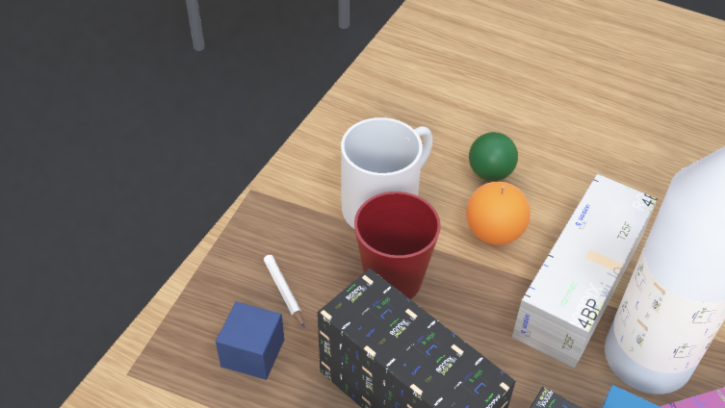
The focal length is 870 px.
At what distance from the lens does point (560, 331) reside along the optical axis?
825mm

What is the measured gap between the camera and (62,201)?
1.888 meters

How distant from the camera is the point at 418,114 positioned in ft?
3.576

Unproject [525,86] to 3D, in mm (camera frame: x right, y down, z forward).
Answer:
(211, -153, 1128)

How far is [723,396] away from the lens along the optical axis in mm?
802

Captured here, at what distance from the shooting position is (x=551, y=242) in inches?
37.71

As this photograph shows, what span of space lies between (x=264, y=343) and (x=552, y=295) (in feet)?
0.904

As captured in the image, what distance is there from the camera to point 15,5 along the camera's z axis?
2337 millimetres

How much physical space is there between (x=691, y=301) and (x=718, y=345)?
0.603 ft

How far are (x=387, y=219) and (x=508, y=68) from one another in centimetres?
36.0

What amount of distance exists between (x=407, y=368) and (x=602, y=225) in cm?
28.3

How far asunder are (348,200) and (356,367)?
22.4 centimetres

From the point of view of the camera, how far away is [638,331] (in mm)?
786

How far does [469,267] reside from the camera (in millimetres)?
933

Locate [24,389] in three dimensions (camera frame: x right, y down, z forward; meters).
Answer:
(-0.611, 0.335, 1.593)

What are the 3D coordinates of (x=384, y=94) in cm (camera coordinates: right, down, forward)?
(2.8, -13.9, 111.3)

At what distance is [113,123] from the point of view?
204.7 cm
